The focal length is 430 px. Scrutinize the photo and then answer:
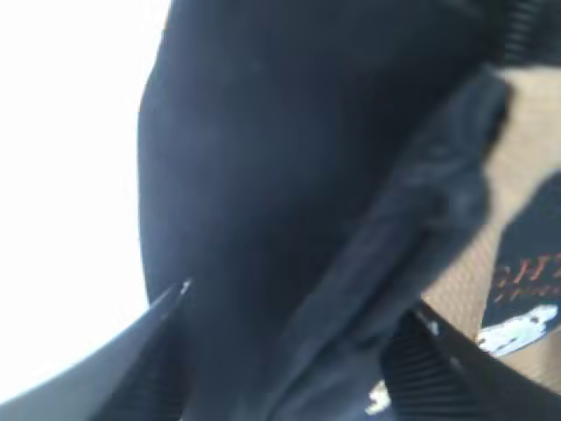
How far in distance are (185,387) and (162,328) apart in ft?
0.082

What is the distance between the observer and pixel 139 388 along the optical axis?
7.6 centimetres

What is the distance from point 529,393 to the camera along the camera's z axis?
0.069 meters

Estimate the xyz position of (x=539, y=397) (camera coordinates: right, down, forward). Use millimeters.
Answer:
(40, 31, 68)

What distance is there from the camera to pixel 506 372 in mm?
76

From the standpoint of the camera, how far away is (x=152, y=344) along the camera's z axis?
8.4 cm

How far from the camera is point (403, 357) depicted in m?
0.098

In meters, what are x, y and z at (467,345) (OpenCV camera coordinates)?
(0.036, 0.029, 0.085)

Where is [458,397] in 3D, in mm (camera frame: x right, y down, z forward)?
(28, 32, 70)

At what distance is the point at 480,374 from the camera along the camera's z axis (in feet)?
0.247

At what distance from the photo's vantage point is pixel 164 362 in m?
0.090

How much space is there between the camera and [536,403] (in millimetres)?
66

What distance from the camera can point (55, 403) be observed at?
0.213 ft
